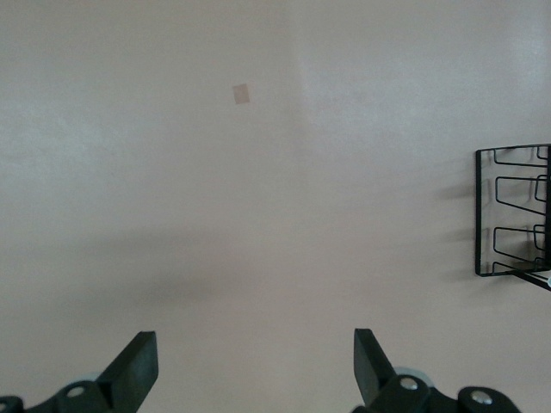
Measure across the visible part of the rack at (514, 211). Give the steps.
Real span ≈ 23.1 cm
Opposite edges: (512, 145), (512, 274)
Span in the image = 274 - 145 = 129 px
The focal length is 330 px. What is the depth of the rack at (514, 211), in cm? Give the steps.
Depth = focal length * real span / span in the image = 330 * 23.1 / 129 = 59.1 cm
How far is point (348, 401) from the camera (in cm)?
63.1
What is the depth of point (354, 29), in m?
0.539
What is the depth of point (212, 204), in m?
0.571
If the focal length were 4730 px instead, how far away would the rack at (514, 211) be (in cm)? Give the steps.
Depth = focal length * real span / span in the image = 4730 * 23.1 / 129 = 847.0 cm
